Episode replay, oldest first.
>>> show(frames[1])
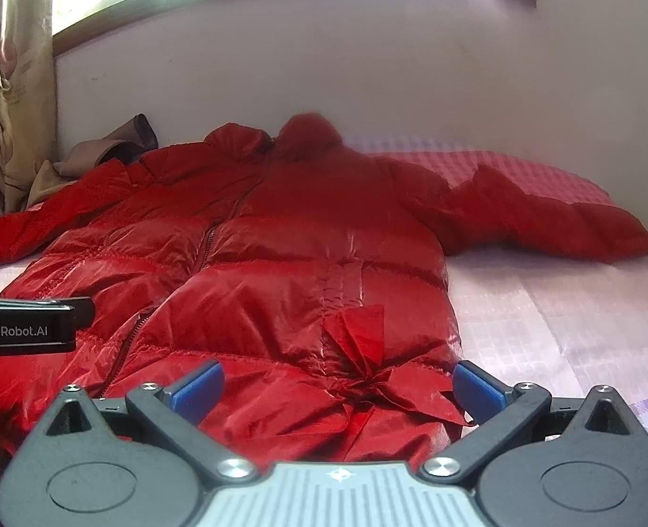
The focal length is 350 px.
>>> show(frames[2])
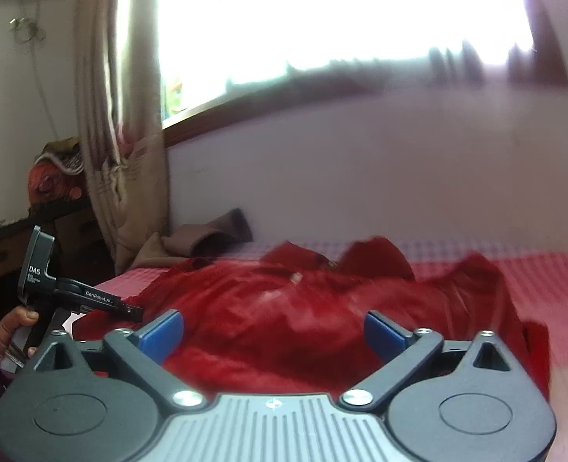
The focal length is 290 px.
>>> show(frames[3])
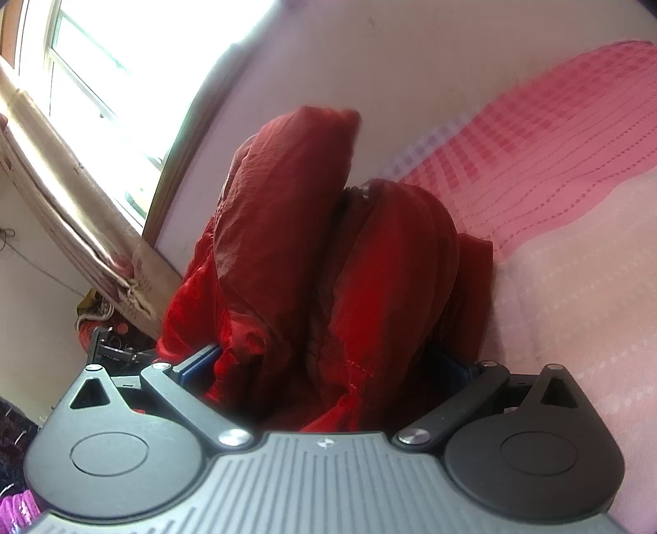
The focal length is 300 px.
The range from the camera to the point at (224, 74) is 48.6 cm.
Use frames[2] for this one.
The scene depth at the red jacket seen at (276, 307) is 20.4 cm.
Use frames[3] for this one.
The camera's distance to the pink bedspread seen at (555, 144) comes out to 19.7 cm.
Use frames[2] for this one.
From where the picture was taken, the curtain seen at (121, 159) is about 82.4 cm away.
